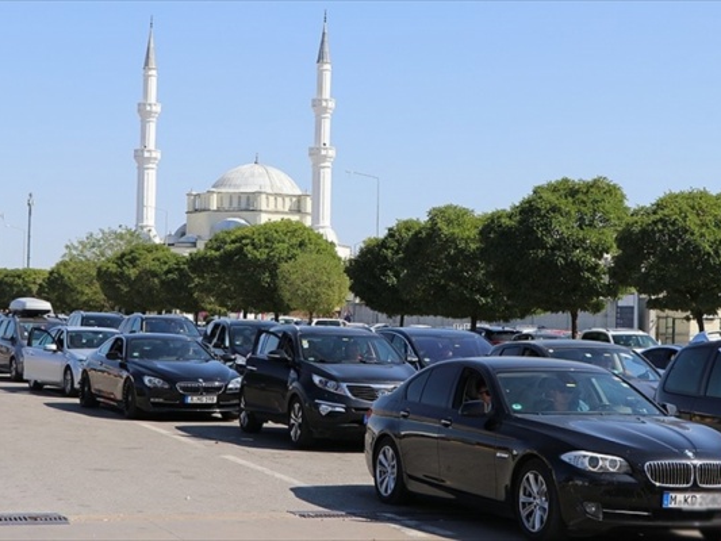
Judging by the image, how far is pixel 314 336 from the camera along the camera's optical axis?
18.7 m

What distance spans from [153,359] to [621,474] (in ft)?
45.4

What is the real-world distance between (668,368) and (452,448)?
3.14m

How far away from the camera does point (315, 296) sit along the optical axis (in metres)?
75.6

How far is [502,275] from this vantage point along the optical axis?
5084 cm

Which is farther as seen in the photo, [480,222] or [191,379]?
[480,222]

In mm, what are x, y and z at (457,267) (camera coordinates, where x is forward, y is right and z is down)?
(58570, 4150, -144)

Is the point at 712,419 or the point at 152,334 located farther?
the point at 152,334

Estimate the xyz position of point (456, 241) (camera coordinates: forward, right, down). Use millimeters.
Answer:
(58757, 4106, -1244)

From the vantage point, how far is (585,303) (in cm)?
4946

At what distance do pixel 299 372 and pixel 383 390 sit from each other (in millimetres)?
1343

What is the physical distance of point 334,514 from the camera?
1183 centimetres

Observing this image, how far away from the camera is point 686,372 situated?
524 inches

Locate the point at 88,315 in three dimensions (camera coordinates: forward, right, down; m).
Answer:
(37.20, -7.40, 1.23)

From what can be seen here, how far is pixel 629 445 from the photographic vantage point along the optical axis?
33.1 ft

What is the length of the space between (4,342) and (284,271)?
147ft

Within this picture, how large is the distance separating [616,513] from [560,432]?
88 cm

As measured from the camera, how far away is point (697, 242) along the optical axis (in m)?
44.8

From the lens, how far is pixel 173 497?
12.7m

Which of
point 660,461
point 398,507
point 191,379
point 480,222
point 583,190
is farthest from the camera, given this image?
point 480,222

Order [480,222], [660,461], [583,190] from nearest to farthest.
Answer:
[660,461]
[583,190]
[480,222]

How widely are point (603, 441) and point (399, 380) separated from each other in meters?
7.34

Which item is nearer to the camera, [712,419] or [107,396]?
[712,419]
